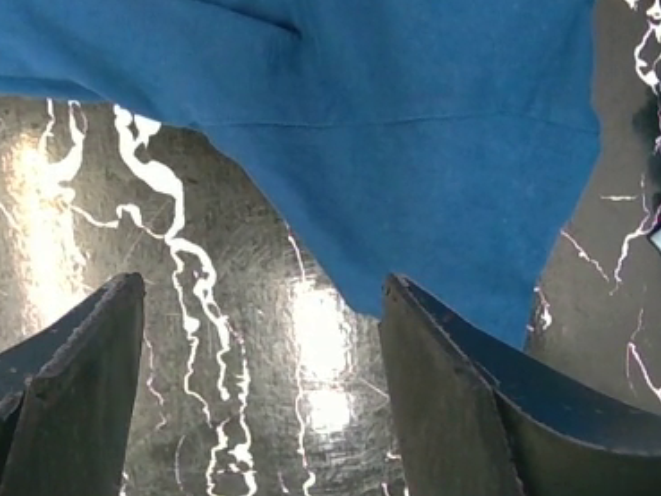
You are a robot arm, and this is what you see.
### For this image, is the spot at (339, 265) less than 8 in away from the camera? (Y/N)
N

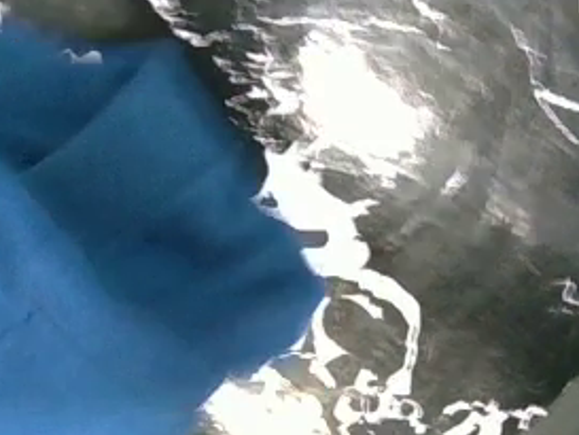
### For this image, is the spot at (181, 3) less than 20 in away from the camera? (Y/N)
Y

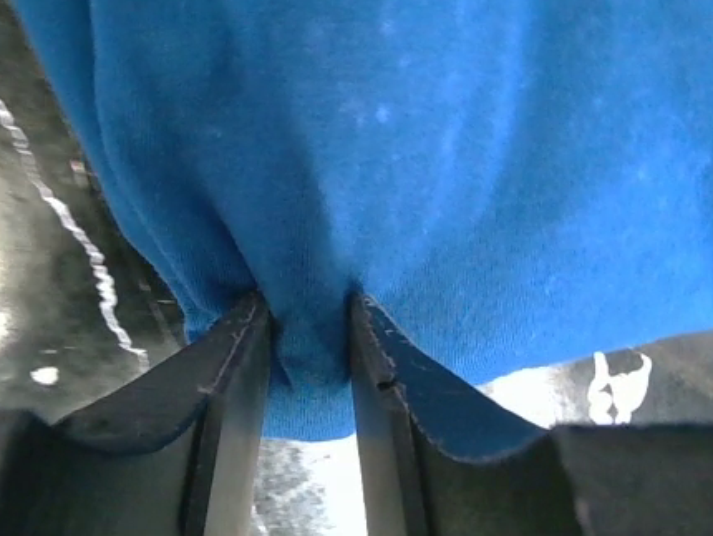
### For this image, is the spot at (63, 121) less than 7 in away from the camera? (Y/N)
Y

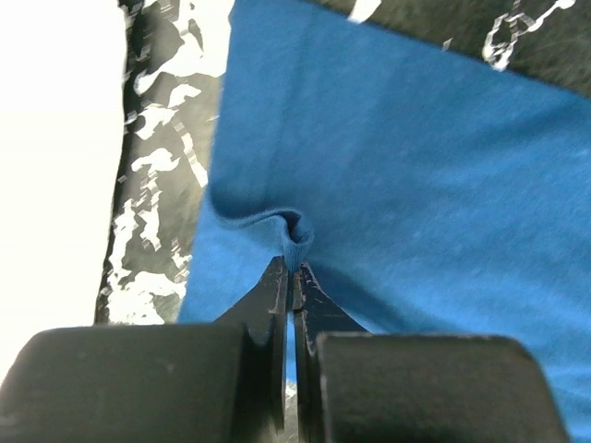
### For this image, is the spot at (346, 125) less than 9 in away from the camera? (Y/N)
Y

